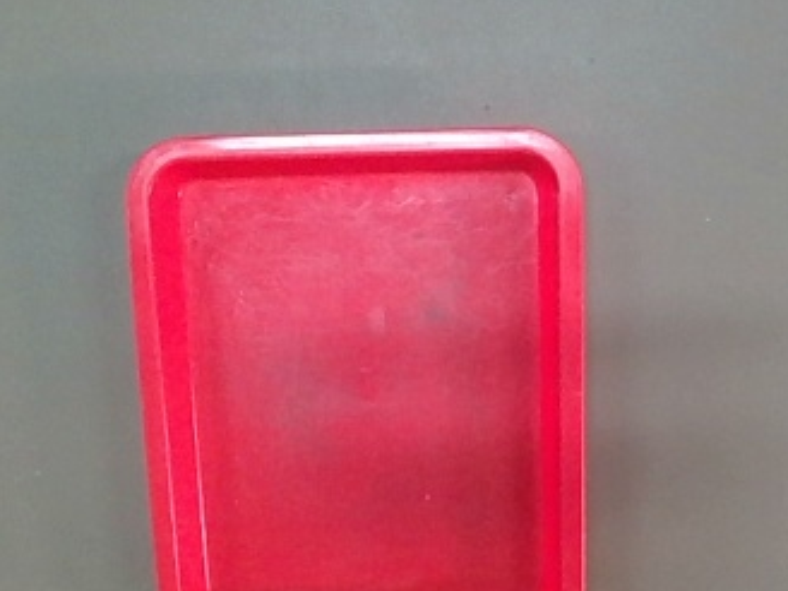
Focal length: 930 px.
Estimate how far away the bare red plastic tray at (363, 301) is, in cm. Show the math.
Physical span ~ 26.2 cm
Edge pixels: (145, 407), (582, 396)
Apparent span = sqrt((582 - 145)**2 + (407 - 396)**2) = 437 px
Distance from the camera = focal length * physical span / apparent span = 930 * 26.2 / 437 = 55.8 cm
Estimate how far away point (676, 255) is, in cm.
57.2
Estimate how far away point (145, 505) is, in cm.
59.8
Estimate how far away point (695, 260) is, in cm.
57.2
